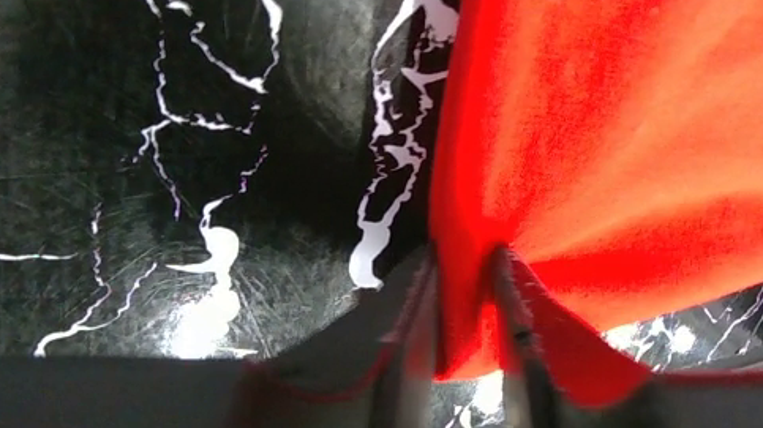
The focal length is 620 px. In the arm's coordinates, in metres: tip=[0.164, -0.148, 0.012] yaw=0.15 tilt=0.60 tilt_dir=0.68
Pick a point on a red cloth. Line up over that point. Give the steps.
Red cloth: pixel (713, 63)
Going straight down, the gripper lands at: (463, 264)
Offset right in the picture ≈ 0.078 m
Offset up in the picture ≈ 0.036 m
Picture right, in the arm's axes = (cos(yaw), sin(yaw)) = (cos(0.15), sin(0.15)) = (0.989, 0.149)
Picture up, in the arm's axes = (-sin(yaw), cos(yaw)) = (-0.149, 0.989)
Move = offset right × picture right + offset up × picture up = 0.078 × (0.989, 0.149) + 0.036 × (-0.149, 0.989) = (0.072, 0.047) m
New position = tip + move = (0.164, -0.148) + (0.072, 0.047) = (0.236, -0.101) m
Length of the move = √(0.072² + 0.047²) = 0.086 m
Lined up before the move (within 0.02 m)? 0.086 ≥ 0.02, so no
